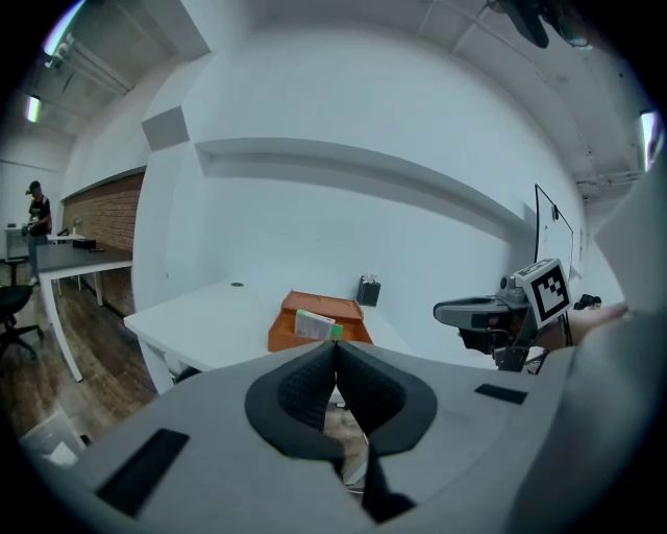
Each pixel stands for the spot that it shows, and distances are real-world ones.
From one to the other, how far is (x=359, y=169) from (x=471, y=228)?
0.86 meters

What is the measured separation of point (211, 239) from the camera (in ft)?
2.66

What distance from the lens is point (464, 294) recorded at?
925mm

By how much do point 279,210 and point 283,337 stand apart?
703mm

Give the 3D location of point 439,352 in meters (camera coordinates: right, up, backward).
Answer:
(0.782, -0.646, -0.974)

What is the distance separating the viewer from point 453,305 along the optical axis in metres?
0.19

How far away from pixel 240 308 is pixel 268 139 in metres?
0.79

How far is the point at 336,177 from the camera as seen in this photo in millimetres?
804

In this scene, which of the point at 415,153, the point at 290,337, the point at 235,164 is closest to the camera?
the point at 290,337

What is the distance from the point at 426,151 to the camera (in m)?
0.65

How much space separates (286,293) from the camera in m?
0.78

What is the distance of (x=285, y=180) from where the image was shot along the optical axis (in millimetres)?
794

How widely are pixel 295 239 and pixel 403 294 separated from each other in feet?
2.33

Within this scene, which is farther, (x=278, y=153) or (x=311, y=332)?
(x=278, y=153)

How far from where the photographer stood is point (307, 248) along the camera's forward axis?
843mm

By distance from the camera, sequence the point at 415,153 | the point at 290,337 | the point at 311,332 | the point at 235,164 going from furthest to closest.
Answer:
the point at 235,164
the point at 415,153
the point at 311,332
the point at 290,337

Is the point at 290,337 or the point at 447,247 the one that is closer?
the point at 290,337

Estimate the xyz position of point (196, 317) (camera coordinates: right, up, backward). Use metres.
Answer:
(-0.422, -0.156, -0.376)

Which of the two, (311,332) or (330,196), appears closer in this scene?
(311,332)

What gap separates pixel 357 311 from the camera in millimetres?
511

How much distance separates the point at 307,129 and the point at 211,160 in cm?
68.8

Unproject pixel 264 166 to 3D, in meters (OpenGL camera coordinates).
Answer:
(-0.410, 0.579, -0.777)

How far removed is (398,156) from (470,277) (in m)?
0.93
